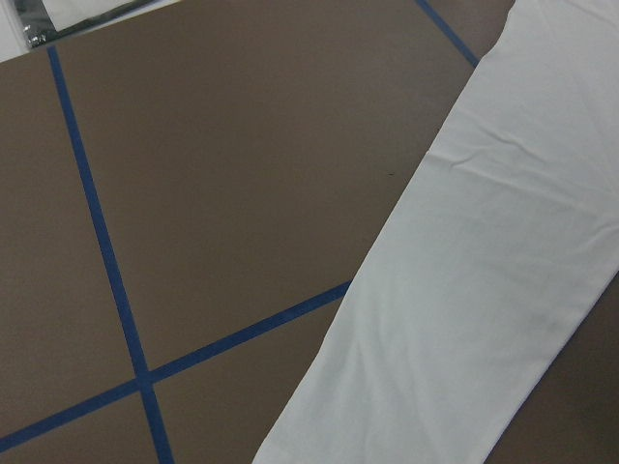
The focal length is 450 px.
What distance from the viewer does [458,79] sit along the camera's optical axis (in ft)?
1.495

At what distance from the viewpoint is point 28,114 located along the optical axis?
464 mm

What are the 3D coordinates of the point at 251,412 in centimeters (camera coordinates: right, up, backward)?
(-4.3, -13.1, -33.2)

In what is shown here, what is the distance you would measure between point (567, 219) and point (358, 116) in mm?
209

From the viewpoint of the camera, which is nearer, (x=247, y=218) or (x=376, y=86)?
(x=247, y=218)

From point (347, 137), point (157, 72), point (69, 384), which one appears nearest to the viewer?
point (69, 384)

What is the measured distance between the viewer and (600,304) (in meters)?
0.352

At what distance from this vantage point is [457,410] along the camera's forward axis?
32.5cm

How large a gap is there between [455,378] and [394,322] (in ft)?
0.196

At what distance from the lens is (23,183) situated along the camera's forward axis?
1.404 feet

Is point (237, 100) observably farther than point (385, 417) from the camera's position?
Yes

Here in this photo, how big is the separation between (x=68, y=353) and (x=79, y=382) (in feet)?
0.086

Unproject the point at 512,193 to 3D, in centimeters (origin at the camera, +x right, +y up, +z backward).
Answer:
(17.8, 3.6, -39.7)

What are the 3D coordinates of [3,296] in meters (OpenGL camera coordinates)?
(-0.260, -0.052, -0.380)

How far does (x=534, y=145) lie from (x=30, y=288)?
0.465 metres

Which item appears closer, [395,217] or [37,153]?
[395,217]

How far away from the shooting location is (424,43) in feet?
1.572

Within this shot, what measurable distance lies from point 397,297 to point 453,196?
4.24 inches

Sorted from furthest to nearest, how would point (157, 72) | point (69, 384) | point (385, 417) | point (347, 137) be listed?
1. point (157, 72)
2. point (347, 137)
3. point (69, 384)
4. point (385, 417)

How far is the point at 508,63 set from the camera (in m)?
0.459

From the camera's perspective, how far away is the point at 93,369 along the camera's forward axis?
0.350 metres

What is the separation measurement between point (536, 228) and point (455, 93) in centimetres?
15.9

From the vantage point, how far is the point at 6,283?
0.385 meters
